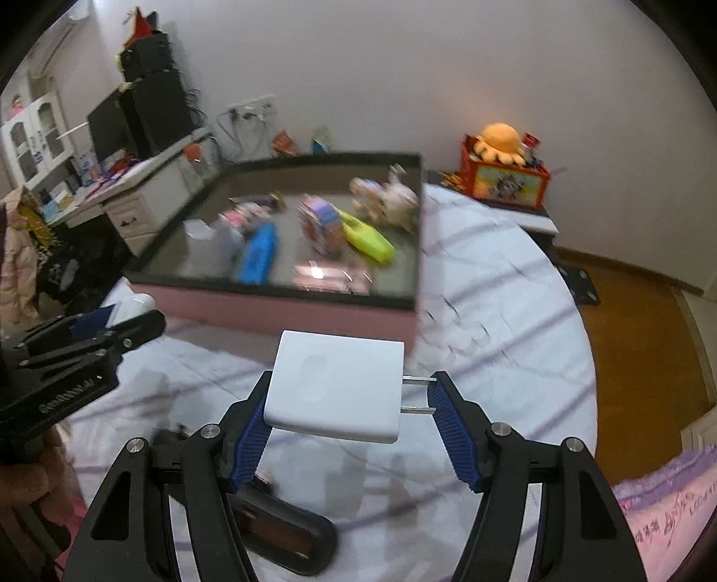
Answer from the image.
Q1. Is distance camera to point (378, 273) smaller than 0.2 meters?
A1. no

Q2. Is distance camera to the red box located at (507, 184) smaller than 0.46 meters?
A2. no

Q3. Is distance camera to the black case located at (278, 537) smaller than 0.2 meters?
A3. yes

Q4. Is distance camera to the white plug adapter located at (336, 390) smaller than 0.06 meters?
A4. no

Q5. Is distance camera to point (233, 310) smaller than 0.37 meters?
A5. yes

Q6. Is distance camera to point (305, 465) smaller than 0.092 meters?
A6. no

